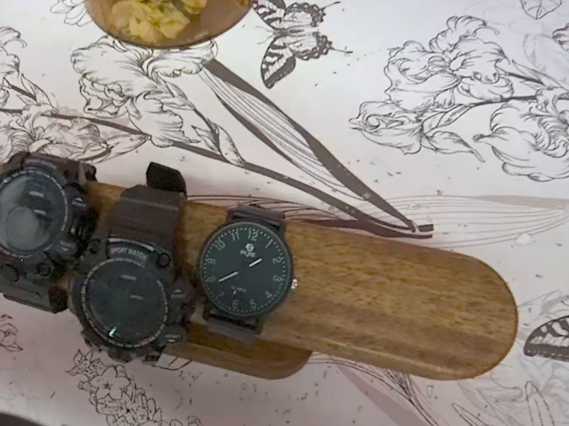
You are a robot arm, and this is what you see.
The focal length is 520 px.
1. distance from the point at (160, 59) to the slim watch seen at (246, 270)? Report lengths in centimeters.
about 23.2 cm
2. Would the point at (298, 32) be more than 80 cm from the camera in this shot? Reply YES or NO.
NO
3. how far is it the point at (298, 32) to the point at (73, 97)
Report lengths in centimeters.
about 17.2 cm
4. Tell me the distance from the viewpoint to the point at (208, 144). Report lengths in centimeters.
about 36.3 cm
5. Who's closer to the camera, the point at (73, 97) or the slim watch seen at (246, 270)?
the slim watch seen at (246, 270)
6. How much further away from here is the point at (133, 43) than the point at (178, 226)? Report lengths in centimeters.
about 18.5 cm
